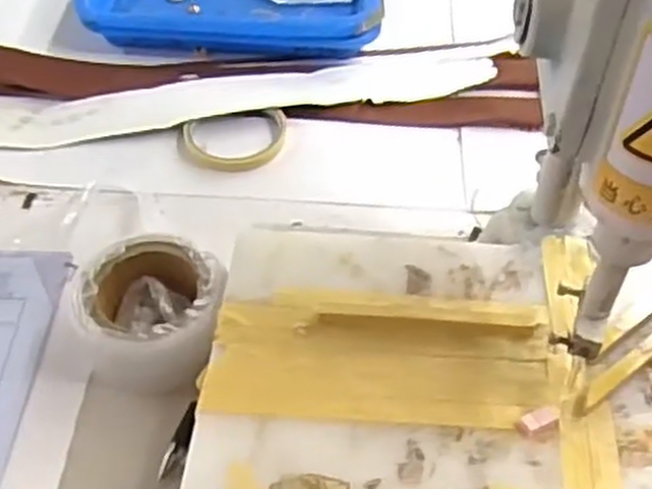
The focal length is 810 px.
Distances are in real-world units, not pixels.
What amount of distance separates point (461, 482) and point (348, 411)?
0.073 meters

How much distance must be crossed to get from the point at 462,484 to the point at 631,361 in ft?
0.417

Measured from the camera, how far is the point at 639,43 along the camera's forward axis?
0.307 meters

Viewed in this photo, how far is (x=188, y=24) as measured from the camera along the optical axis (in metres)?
0.768

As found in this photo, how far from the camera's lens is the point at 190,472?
0.427m

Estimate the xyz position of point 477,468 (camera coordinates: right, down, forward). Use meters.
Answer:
(0.082, 0.120, 0.428)

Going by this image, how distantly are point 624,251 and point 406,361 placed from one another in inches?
5.71

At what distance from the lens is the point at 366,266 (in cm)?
52.5

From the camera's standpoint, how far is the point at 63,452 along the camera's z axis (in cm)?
49.9

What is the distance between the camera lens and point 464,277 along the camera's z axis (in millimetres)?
517

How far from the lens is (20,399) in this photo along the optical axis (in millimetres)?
524

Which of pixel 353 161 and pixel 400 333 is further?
pixel 353 161

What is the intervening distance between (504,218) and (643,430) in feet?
0.604

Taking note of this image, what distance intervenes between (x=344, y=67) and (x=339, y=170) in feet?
0.397

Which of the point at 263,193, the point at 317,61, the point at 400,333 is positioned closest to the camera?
the point at 400,333

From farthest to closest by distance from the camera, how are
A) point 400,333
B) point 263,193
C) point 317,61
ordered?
1. point 317,61
2. point 263,193
3. point 400,333

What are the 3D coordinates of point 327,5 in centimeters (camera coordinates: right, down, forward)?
(0.2, -22.7, 77.6)

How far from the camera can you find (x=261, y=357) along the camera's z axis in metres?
0.472

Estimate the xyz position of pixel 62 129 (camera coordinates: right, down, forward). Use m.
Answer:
(-0.223, -0.097, 0.693)

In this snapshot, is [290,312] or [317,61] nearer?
[290,312]

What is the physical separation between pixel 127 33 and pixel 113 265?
0.991 ft

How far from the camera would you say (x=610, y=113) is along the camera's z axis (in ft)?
1.097

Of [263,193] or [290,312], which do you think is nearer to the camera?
[290,312]
